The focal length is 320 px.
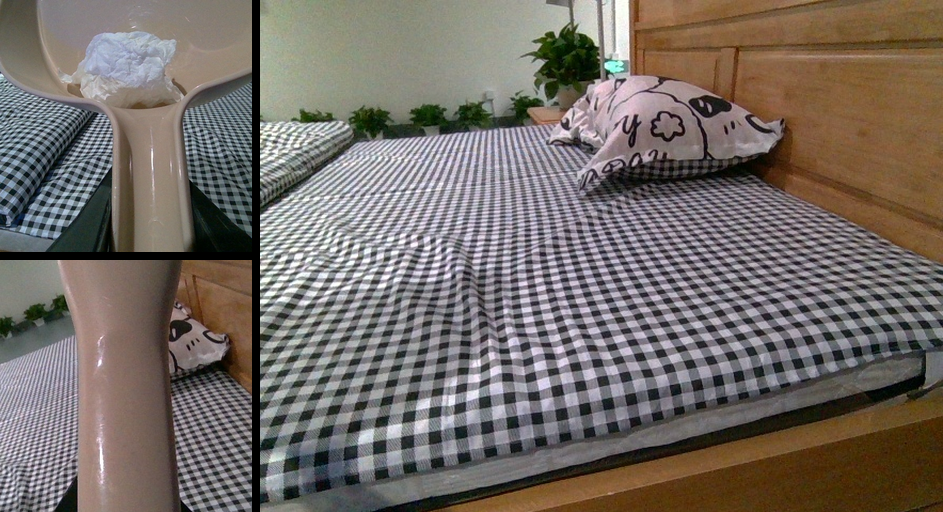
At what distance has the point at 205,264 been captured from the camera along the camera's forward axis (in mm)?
900

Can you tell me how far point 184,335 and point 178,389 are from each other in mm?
161

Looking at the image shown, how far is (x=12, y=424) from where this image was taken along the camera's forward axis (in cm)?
109.7

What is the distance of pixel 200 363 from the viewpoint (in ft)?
3.21

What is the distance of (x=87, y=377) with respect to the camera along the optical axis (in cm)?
8.0

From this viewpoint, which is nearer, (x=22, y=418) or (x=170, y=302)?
(x=170, y=302)

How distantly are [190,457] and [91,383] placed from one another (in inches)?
25.93

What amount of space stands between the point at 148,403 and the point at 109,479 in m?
0.02

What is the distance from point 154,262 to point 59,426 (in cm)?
93.4

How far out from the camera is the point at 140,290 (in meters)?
0.09

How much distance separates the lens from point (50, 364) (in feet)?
5.10

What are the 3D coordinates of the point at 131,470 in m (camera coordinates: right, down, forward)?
(0.001, 0.019, 0.069)

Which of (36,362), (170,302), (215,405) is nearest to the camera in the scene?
(170,302)

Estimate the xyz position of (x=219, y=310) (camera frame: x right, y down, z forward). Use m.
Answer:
(0.252, -0.204, 0.908)

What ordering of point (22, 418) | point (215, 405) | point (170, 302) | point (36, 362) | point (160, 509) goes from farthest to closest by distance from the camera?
1. point (36, 362)
2. point (22, 418)
3. point (215, 405)
4. point (170, 302)
5. point (160, 509)

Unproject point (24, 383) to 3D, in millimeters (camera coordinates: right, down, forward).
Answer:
(-470, -14, 1433)

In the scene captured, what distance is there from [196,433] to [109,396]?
2.369 feet

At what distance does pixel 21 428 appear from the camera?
105.0 cm

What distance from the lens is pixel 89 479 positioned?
0.233 feet

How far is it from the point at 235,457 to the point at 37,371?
3.616 feet

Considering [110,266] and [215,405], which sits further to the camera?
[215,405]

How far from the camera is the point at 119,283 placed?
0.09m

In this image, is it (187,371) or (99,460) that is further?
(187,371)
